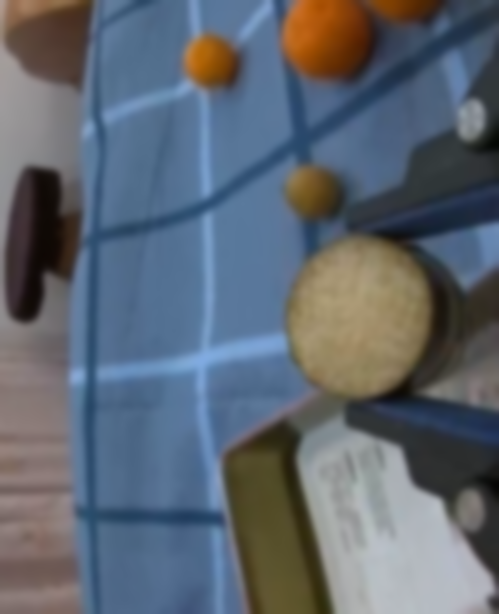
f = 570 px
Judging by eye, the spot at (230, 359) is 337 mm from the camera.
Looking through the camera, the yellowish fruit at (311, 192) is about 264 mm away.
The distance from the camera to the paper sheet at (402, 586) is 214 mm.
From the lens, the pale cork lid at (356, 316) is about 115 mm away.
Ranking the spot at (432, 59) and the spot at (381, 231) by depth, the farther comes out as the spot at (432, 59).
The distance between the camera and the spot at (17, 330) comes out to 2516 mm.
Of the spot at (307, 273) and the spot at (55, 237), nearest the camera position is the spot at (307, 273).
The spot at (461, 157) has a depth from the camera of 84 mm.
